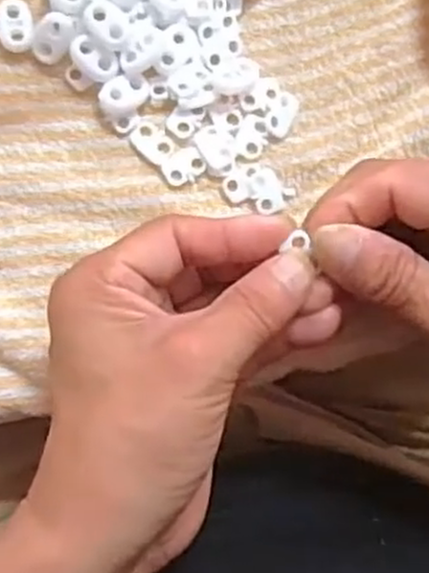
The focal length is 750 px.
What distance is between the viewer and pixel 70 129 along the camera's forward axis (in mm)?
309

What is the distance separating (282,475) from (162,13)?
21.4cm

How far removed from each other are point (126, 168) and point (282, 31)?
92 mm

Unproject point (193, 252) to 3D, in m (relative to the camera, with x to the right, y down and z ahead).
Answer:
(-0.008, -0.012, 0.267)

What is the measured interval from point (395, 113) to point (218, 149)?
8.1cm

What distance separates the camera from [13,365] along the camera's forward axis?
299 millimetres

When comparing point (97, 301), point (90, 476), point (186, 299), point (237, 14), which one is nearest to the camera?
point (90, 476)

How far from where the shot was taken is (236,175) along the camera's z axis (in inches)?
12.49

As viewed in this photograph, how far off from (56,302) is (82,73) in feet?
0.35

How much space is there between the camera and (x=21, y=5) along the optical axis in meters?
0.30

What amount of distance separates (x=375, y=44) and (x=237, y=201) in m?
0.10

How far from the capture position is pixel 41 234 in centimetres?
30.7

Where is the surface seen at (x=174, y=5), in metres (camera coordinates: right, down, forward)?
(-0.017, -0.117, 0.303)

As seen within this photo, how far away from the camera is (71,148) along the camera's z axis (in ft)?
1.02

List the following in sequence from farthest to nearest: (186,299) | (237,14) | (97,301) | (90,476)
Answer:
(237,14) → (186,299) → (97,301) → (90,476)

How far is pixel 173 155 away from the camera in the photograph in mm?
314

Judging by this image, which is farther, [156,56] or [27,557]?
[156,56]

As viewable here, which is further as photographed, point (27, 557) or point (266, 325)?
point (266, 325)

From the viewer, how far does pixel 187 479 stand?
0.776 ft

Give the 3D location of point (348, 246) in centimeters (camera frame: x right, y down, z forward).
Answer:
(4.6, -1.4, 26.7)

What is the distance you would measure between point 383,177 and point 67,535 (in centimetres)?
15.5

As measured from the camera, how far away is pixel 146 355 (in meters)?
0.24

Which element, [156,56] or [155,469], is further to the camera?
[156,56]
